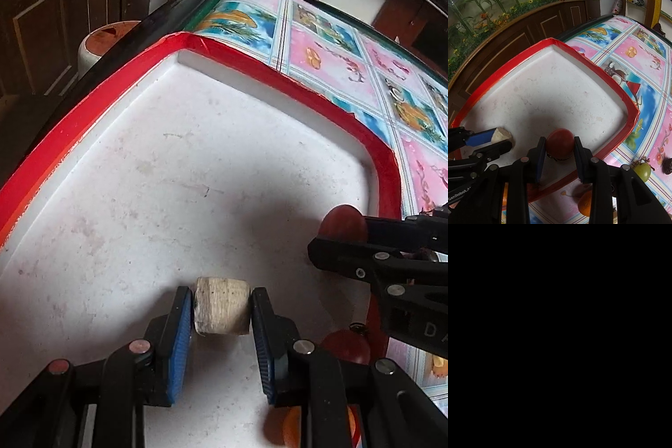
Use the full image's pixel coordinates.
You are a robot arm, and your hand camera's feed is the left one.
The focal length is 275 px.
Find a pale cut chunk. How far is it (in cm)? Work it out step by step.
Pixel: (223, 312)
Opposite edges: (222, 278), (222, 335)
Span in the image = 335 − 278 = 57 px
Actual span ≈ 2.4 cm
Depth = focal length × actual span ÷ span in the image = 275 × 2.4 ÷ 57 = 11.6 cm
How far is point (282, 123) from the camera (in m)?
0.197
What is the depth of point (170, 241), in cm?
13.7
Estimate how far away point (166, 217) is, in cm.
14.1
